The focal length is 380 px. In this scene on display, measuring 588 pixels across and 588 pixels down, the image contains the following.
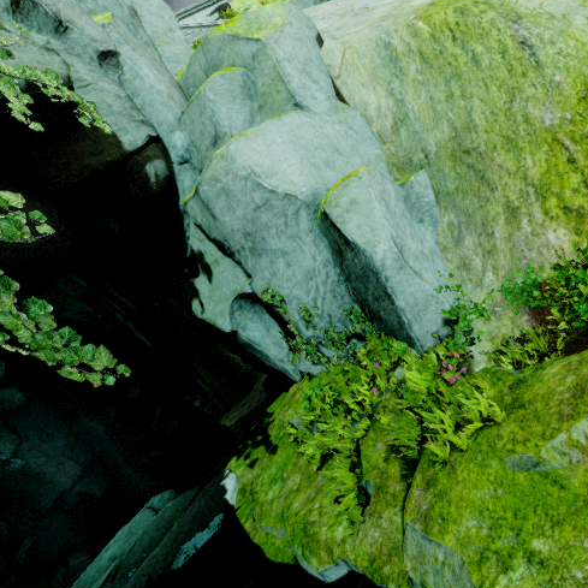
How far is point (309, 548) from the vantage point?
17.4ft

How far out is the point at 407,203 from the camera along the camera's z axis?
6.09m

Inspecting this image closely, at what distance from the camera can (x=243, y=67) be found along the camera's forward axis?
22.2 feet

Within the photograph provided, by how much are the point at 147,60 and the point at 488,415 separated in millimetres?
7631

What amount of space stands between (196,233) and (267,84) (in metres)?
3.06

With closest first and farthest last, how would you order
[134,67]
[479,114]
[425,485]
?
[425,485], [479,114], [134,67]

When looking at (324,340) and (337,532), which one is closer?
(337,532)

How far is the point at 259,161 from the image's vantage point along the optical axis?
19.7ft

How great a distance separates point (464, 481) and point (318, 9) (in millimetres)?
10212

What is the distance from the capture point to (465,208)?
5.76 metres

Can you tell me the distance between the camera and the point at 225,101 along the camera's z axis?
21.3 ft

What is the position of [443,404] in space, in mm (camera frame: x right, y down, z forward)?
(1610, 1186, 4070)

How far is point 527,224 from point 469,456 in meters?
3.26

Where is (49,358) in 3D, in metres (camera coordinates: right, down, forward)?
(-1.96, 0.52, 3.17)

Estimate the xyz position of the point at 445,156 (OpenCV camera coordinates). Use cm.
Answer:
(234, -211, 583)

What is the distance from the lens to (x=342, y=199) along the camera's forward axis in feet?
18.3

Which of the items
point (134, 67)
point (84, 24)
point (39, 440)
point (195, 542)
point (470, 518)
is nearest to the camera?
point (470, 518)

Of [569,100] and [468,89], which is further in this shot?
[468,89]

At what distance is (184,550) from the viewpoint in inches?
350

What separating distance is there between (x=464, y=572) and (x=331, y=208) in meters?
4.44

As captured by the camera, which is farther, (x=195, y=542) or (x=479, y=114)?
(x=195, y=542)

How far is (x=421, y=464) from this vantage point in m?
4.03

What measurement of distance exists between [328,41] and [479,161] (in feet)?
12.1
